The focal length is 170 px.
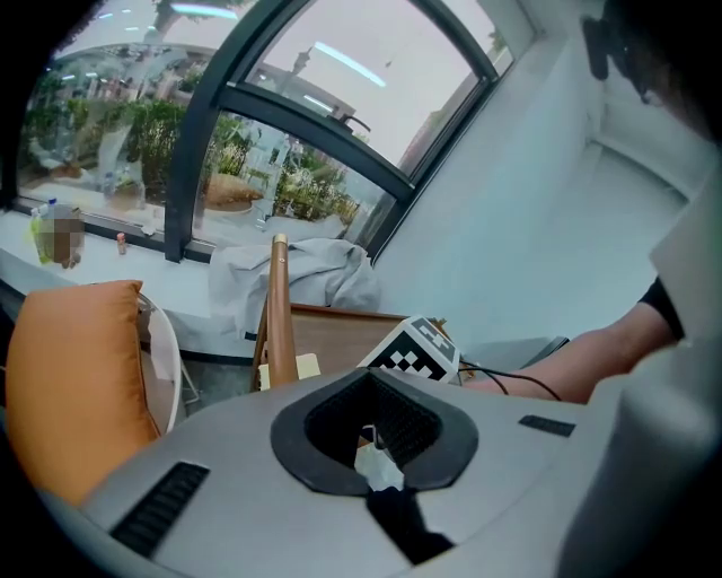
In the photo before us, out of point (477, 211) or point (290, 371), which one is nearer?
point (290, 371)

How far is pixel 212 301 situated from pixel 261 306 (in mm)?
194

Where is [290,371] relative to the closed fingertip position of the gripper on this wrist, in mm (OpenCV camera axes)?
(-77, 27, 34)

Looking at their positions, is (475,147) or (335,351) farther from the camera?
(475,147)

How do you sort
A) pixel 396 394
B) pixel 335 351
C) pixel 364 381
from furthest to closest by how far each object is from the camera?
pixel 335 351, pixel 364 381, pixel 396 394

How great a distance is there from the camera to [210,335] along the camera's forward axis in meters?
0.499

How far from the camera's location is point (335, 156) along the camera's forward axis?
21.95 inches

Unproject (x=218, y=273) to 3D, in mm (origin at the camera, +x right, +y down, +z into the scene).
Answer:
(-564, -50, 544)

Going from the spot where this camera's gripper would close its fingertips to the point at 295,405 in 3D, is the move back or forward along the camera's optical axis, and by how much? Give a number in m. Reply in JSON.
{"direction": "back", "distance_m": 0.049}

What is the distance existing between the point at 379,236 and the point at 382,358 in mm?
798

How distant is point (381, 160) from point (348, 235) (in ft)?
1.707

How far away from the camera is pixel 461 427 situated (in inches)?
1.77

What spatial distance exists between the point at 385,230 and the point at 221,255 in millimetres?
761

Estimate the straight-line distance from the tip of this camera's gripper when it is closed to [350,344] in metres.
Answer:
0.283

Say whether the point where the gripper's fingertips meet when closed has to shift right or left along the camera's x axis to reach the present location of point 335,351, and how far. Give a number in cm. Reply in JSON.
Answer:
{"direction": "left", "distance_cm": 6.7}

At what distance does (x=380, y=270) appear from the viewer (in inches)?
33.84

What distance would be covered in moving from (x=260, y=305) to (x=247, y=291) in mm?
64

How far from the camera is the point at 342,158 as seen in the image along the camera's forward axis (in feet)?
1.855

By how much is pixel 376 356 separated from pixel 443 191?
0.764 meters

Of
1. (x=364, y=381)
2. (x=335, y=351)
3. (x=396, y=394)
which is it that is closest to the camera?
(x=396, y=394)

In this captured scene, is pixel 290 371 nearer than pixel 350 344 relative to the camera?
Yes

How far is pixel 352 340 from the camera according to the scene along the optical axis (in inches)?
15.43

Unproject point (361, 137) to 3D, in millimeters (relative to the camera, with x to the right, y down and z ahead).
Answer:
(-7, -584, 538)

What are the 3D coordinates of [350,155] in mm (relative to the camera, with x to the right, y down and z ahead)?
(-51, -510, 562)

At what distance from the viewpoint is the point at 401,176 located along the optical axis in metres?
0.660

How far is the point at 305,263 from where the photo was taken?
0.647 metres

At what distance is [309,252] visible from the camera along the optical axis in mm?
701
